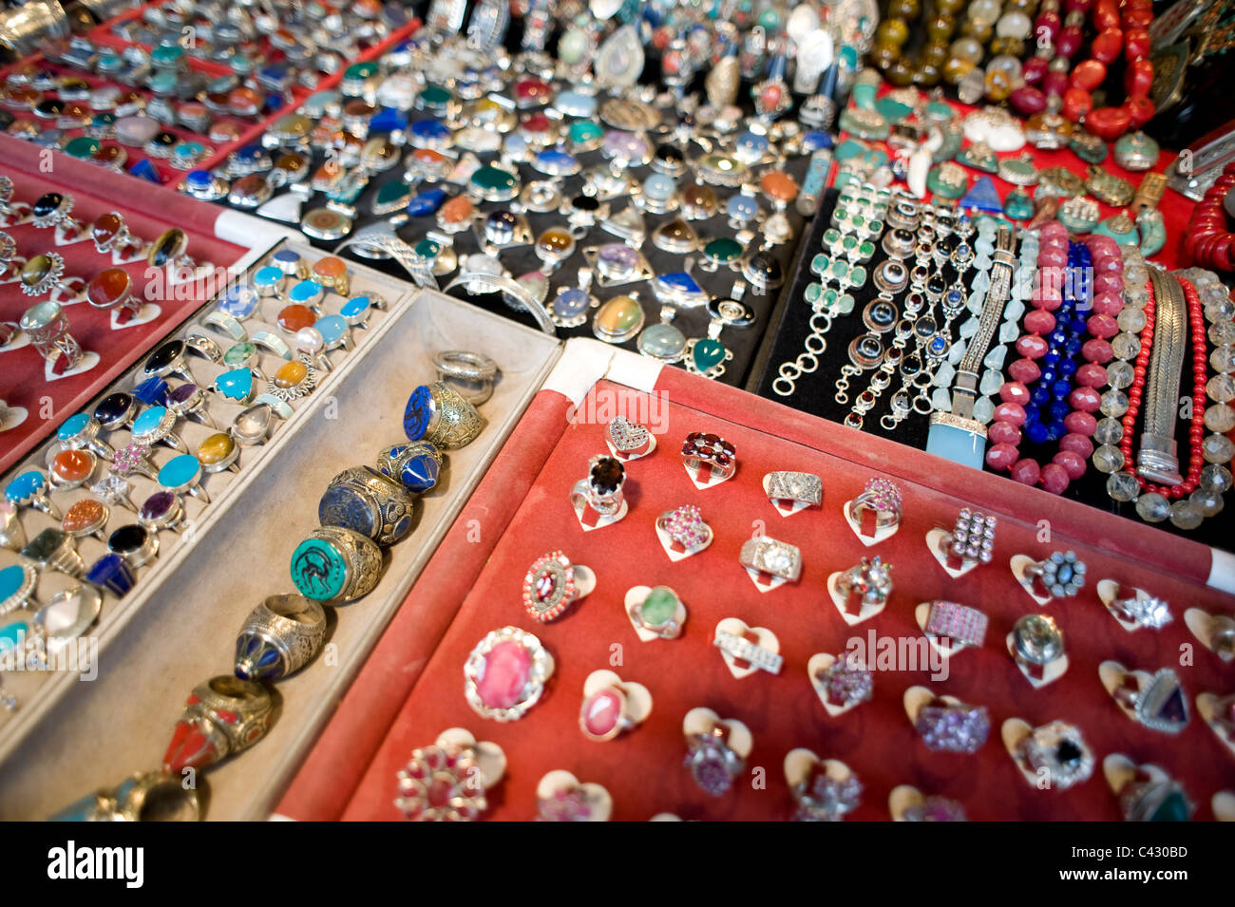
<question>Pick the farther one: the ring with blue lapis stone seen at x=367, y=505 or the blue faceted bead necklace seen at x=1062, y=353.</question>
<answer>blue faceted bead necklace</answer>
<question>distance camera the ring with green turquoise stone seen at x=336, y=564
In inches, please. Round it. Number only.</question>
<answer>10</answer>
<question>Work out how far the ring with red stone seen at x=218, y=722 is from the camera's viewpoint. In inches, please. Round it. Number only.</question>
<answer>9</answer>
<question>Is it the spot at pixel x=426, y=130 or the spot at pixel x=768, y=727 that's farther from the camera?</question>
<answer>spot at pixel x=426, y=130</answer>
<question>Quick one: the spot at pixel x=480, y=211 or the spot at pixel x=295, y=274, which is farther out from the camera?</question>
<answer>spot at pixel x=480, y=211</answer>
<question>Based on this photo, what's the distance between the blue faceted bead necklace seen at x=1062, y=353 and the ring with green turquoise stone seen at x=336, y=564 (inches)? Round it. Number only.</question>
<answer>11</answer>
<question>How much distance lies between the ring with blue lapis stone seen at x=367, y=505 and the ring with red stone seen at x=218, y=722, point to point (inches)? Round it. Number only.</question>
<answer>3</answer>
